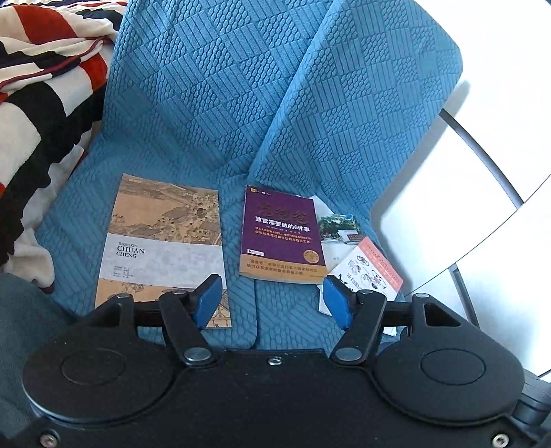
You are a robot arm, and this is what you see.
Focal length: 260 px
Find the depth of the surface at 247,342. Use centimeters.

Roughly 33.2 centimeters.

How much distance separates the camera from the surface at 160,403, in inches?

Roughly 1.5 inches.

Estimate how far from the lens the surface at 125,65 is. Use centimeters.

Roughly 36.0 centimeters.

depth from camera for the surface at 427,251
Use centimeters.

Roughly 57.6 centimeters.

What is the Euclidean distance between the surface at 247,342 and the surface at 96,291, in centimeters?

Roughly 22.2 centimeters.

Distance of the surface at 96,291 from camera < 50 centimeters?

Yes.

